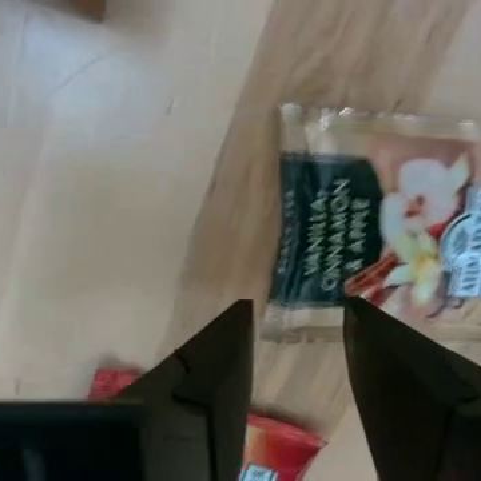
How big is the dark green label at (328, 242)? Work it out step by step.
True size ≈ 4.3 cm
Edge pixels: (323, 305), (335, 155)
Apparent size = √((335 − 323)² + (305 − 155)²) = 150 px
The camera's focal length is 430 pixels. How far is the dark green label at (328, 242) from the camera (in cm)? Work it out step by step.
Depth = focal length × true size / apparent size = 430 × 4.3 / 150 = 12.3 cm
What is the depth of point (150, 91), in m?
0.107
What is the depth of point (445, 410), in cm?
5.9
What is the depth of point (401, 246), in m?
0.124
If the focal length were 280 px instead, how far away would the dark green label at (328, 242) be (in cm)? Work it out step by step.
Depth = focal length × true size / apparent size = 280 × 4.3 / 150 = 8.0 cm
